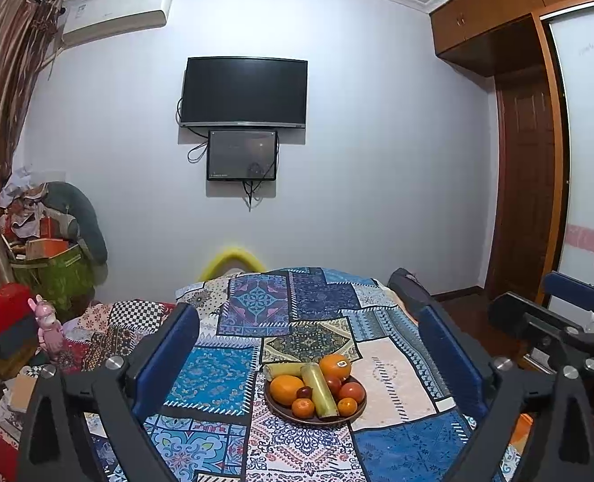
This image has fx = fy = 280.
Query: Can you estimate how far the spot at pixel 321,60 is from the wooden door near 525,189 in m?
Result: Looks like 1.81 metres.
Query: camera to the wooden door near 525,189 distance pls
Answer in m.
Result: 1.57 metres from the camera.
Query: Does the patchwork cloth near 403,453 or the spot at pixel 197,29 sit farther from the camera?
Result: the spot at pixel 197,29
